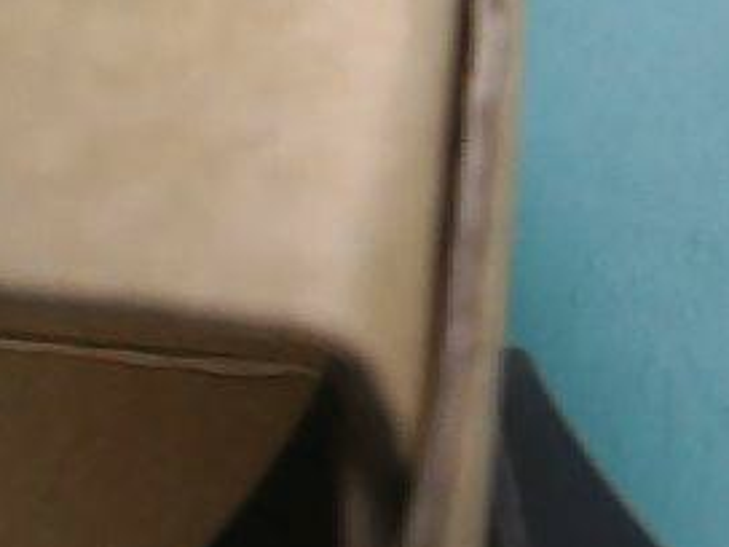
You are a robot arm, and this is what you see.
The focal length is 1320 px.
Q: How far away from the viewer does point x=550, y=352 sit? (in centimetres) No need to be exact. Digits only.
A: 34
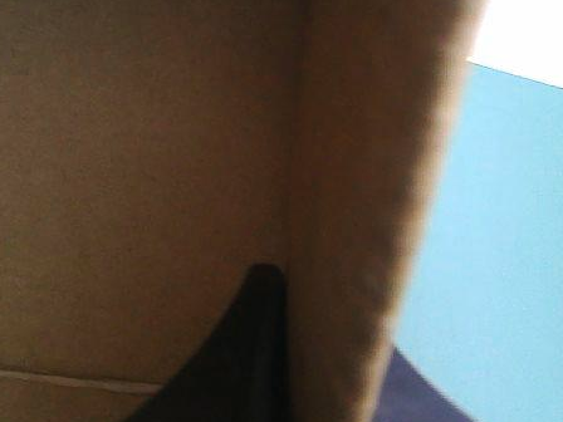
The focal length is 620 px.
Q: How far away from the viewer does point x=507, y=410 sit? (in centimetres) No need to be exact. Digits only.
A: 49
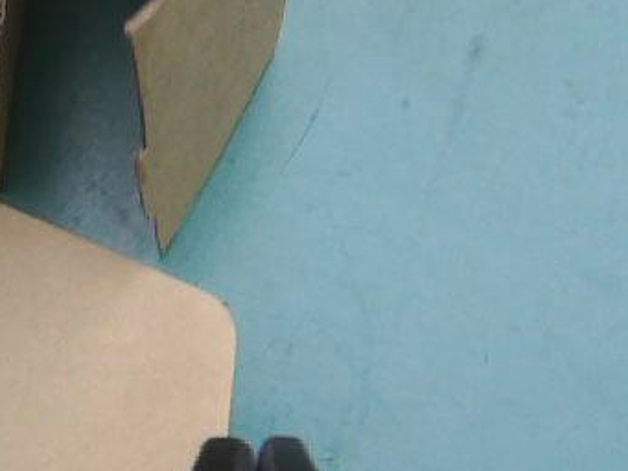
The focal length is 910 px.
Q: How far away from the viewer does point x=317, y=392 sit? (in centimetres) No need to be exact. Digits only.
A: 34
